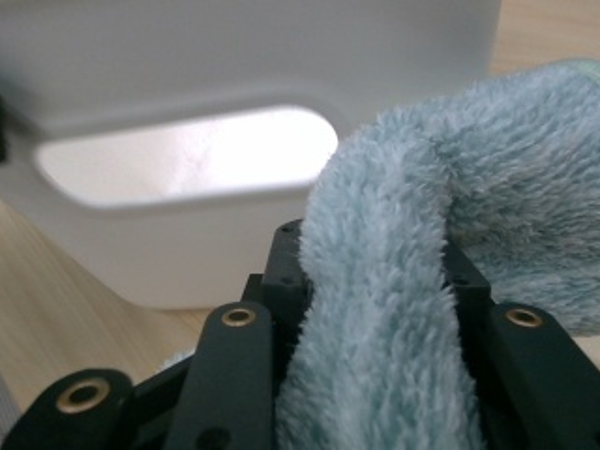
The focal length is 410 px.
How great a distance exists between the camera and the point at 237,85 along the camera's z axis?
0.097m

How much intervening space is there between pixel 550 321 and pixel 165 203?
11.2 centimetres

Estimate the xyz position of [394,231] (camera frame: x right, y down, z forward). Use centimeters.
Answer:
(1.7, 0.1, 7.3)

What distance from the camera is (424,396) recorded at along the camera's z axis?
6.0 centimetres

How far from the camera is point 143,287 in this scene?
0.180m

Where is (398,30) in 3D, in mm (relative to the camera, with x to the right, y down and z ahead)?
(22, -43, 88)

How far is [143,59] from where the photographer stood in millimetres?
89

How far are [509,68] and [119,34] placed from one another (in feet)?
0.902

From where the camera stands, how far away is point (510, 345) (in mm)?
62

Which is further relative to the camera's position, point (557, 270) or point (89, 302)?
point (89, 302)

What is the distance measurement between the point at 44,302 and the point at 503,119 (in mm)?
240

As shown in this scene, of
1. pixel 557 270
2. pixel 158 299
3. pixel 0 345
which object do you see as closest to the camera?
pixel 557 270

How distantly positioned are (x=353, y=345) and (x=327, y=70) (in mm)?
64

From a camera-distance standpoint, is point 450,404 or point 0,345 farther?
point 0,345

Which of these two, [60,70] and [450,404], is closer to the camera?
[450,404]

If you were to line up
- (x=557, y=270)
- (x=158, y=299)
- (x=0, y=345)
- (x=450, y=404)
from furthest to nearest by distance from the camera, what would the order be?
1. (x=0, y=345)
2. (x=158, y=299)
3. (x=557, y=270)
4. (x=450, y=404)

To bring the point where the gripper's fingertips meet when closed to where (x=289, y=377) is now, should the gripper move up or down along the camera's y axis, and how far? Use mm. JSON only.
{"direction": "down", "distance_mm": 19}

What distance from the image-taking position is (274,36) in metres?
0.088

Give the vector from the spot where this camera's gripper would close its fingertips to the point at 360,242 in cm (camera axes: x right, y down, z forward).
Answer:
(-0.3, -0.3, -3.9)

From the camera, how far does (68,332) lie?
0.689 ft

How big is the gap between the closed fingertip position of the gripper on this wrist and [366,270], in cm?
4.1

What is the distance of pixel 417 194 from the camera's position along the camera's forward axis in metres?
0.076

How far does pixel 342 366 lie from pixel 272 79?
0.219 feet

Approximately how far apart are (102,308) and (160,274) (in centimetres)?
6.7

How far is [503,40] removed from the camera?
0.984 feet

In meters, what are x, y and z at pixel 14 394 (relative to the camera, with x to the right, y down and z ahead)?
(-0.132, 0.078, 0.194)

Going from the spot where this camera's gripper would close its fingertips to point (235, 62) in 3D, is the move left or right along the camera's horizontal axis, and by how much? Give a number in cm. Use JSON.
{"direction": "left", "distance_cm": 2.9}
